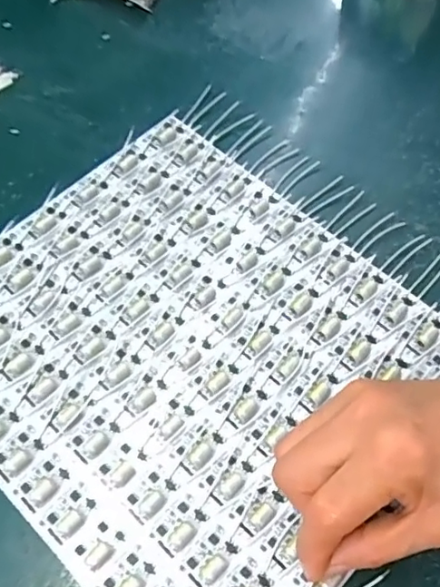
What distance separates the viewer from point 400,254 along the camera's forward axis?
35.3cm

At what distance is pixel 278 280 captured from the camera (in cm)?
34.5

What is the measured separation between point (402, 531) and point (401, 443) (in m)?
0.05

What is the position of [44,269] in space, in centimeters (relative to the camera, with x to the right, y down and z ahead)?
(-10.9, -1.4, 36.0)

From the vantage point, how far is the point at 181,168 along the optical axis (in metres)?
0.40

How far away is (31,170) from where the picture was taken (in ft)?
1.33

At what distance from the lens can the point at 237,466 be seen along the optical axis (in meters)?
0.29

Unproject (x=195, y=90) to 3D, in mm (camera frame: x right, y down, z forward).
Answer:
(-17, -149, 436)

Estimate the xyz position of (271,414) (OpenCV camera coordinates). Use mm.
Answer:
(29, 67, 304)

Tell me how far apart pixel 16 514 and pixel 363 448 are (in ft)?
0.60

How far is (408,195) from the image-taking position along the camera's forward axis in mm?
377

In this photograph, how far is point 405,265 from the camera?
35.0 centimetres

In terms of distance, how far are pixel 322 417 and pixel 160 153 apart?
23.6 cm

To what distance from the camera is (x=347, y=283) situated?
13.56 inches

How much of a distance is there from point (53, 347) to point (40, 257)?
0.215 feet

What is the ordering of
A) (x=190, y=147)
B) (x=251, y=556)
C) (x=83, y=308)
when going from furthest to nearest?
(x=190, y=147) → (x=83, y=308) → (x=251, y=556)

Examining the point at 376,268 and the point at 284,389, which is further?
the point at 376,268

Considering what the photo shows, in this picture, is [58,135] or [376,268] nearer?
[376,268]

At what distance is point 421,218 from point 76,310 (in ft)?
0.74

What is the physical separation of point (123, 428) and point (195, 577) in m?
0.09

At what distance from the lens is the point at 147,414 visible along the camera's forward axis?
0.31 meters

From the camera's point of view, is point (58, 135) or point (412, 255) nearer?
point (412, 255)

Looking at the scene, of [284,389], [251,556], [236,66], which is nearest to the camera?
[251,556]
